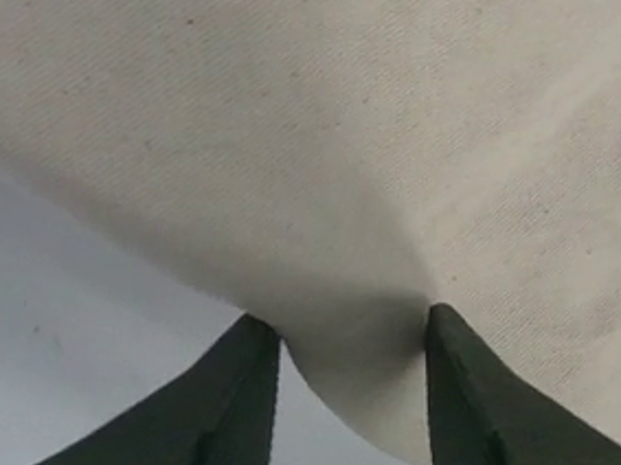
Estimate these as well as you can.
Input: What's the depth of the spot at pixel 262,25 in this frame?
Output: 12.6 cm
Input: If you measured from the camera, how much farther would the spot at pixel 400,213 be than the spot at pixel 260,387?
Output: 2.6 cm
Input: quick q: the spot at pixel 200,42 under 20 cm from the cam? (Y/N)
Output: Y
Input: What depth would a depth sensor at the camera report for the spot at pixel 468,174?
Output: 14.9 cm
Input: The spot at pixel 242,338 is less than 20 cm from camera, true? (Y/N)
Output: Y
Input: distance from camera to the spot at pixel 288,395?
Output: 23.9 cm
